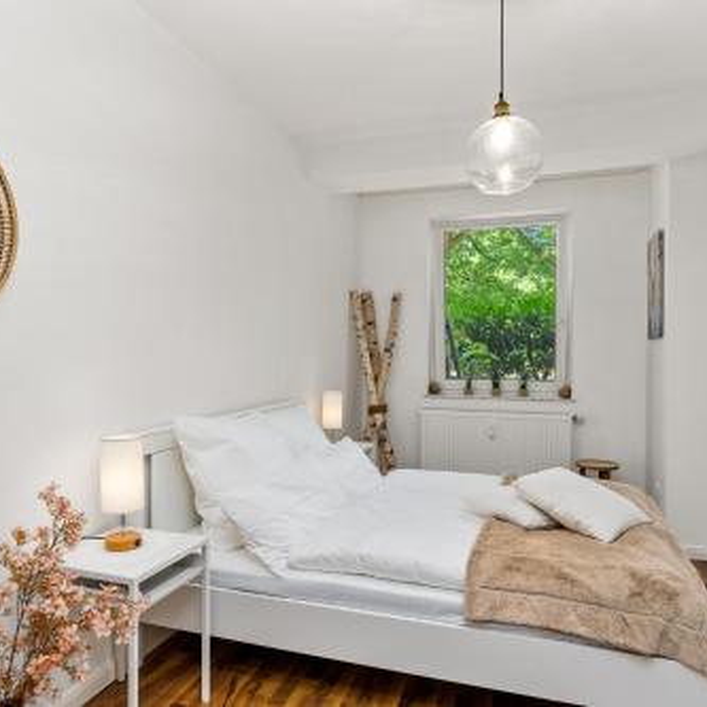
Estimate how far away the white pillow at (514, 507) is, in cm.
248.2
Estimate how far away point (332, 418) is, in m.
4.07
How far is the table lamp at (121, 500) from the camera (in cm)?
206.8
